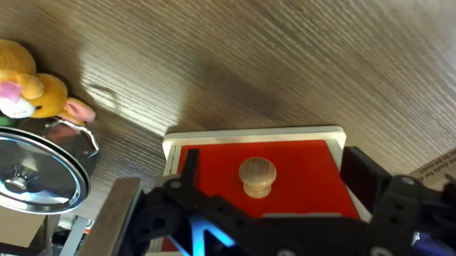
Input: Which way, left or right in the camera view, would the orange plush toy need to slide to close the horizontal gap with the round wooden knob?
Output: right
Input: Which of the lid or the orange plush toy sits with a smaller gap to the image's upper border?
Output: the orange plush toy
Input: A tool is carried from the lid straight over to the round wooden knob. Does it head left or right in the picture?
Output: right
Input: Sorting by position in the frame with the lowest in the image listed first, which of the lid or the orange plush toy comes first?
Output: the lid
